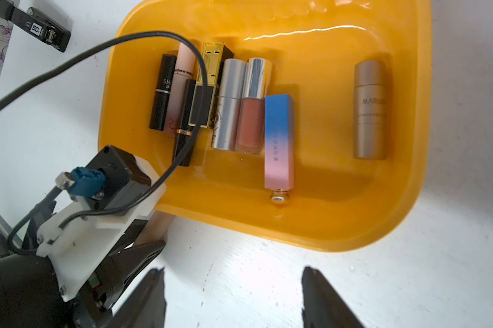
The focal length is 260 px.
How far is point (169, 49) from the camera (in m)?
0.271
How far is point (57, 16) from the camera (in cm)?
42.6
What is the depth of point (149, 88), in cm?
26.8
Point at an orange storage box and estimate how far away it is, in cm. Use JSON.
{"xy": [330, 8], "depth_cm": 19.4}
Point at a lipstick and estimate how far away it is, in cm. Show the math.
Location: (278, 104)
Edges: (265, 149), (293, 149)
Span in pixels = 293 - 265 = 28 px
True span ≈ 2.1 cm
Depth = focal length × true span / span in pixels = 260 × 2.1 / 28 = 19.5 cm
